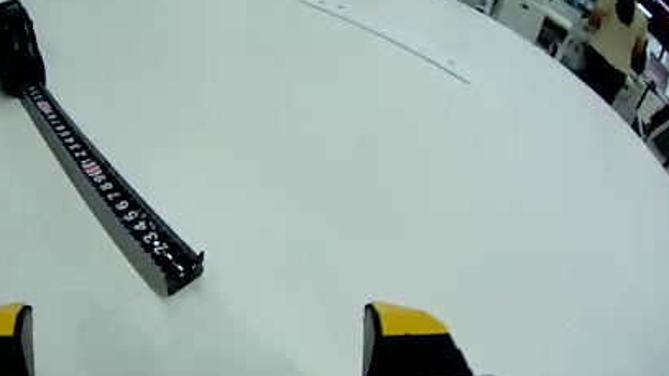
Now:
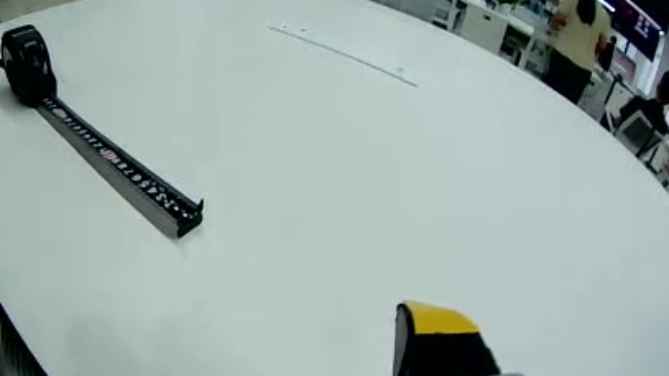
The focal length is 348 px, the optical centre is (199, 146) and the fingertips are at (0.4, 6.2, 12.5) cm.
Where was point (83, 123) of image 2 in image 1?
[67, 122]
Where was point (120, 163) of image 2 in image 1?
[105, 182]
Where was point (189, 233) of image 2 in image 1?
[183, 290]
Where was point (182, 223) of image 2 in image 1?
[174, 279]
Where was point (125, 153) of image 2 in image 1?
[112, 168]
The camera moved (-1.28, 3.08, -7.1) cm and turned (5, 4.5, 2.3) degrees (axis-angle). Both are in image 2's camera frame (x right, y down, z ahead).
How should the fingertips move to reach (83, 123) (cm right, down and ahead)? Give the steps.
Match in image 1: (67, 122)
Lens distortion: small
With the camera's turn undone = (67, 122) rotated by (-5, -4.5, -2.3) degrees = (35, 158)
Parallax in x = 35 - 83 = -48 px
Pixels from centre = 35 - 199 = -164 px
Depth = (focal length * move right - pixels from centre * move ahead) / parallax = (348 * (-1.28) - (-164) * (-7.1)) / (-48) = (-445.44 - 1164.4) / (-48) = -1609.84 / (-48) = 33.5 cm
Right of the camera: about -11.7 cm
Down from the camera: about -2.3 cm
Offset = (right, down, depth) - fingertips = (-11.7, -2.3, 33.5) - (0.4, 6.2, 12.5) = (-12.1, -8.5, 21.0) cm
Between the fingers? no
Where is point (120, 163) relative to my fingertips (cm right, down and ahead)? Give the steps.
Match in image 1: (105, 182)
Lens distortion: small
With the camera's turn undone = (105, 182) rotated by (-5, -4.5, -2.3) degrees = (76, 219)
Parallax in y = 219 - 163 = 56 px
Pixels from centre = 219 - 146 = 73 px
Depth = (focal length * move down - pixels from centre * move ahead) / parallax = (348 * 3.08 - 73 * (-7.1)) / 56 = (1071.84 - (-518.3)) / 56 = 1590.14 / 56 = 28.4 cm
Right of the camera: about -6.6 cm
Down from the camera: about 1.4 cm
Offset = (right, down, depth) - fingertips = (-6.6, 1.4, 28.4) - (0.4, 6.2, 12.5) = (-7.0, -4.8, 15.9) cm
Between the fingers? no
